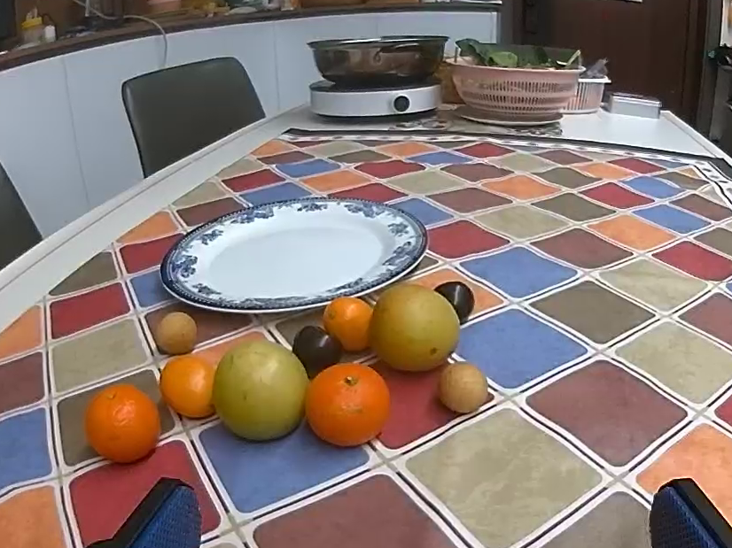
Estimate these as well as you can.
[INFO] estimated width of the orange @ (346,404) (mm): 39
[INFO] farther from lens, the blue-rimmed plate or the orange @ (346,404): blue-rimmed plate
